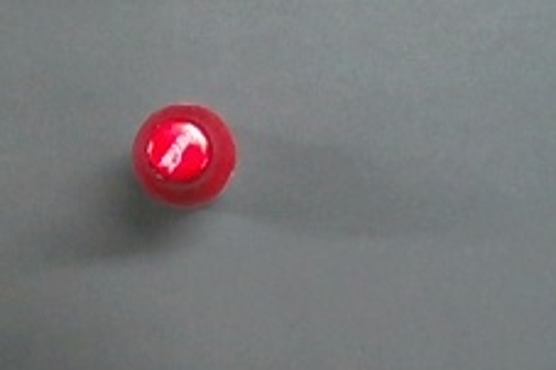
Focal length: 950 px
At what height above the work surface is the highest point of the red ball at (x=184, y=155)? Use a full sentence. Measured up from the work surface, the highest point of the red ball at (x=184, y=155) is at 7.4 inches.
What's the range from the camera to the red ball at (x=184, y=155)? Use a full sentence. The red ball at (x=184, y=155) has a depth from the camera of 15.8 inches.
